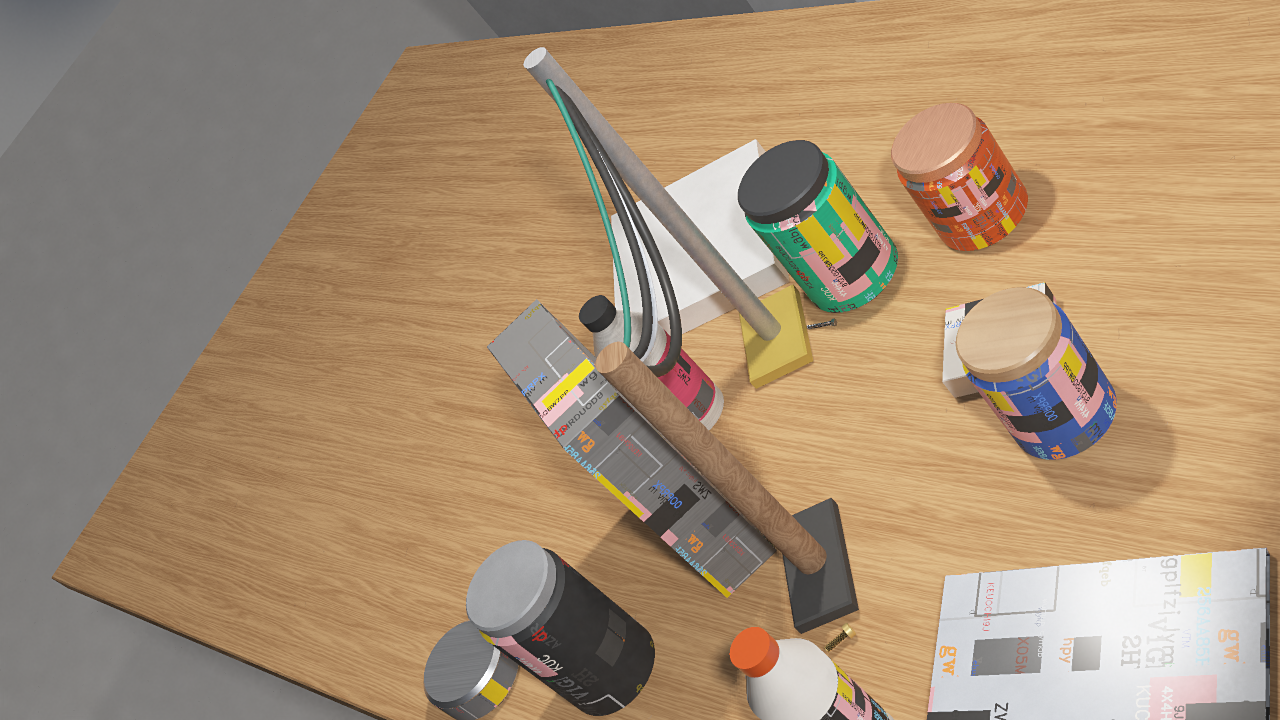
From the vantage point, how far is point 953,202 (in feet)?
4.17

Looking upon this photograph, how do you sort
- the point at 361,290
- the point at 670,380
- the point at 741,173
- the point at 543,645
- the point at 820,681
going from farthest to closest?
the point at 361,290 → the point at 741,173 → the point at 670,380 → the point at 543,645 → the point at 820,681

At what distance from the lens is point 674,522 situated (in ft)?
3.90

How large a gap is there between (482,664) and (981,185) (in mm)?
581

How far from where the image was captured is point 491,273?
1729 millimetres

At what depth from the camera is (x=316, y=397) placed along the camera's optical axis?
1.79 m

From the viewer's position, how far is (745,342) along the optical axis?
1397mm

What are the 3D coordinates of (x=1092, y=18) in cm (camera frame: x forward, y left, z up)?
(141.0, -41.4, 31.2)

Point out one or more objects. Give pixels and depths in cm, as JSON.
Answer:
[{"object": "box", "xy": [627, 450], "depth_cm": 113.6}, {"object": "jar", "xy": [1036, 373], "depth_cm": 107.5}]

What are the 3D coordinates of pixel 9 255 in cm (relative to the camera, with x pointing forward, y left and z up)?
(467.7, 191.2, 31.7)

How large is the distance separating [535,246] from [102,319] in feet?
8.72

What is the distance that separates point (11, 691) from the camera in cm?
322.0

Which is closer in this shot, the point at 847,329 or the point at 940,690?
the point at 940,690

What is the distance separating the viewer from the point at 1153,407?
112.7 centimetres

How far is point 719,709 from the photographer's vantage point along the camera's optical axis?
1.19 metres

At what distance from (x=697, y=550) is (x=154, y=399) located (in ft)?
8.78

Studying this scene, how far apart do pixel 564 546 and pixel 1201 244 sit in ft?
1.97
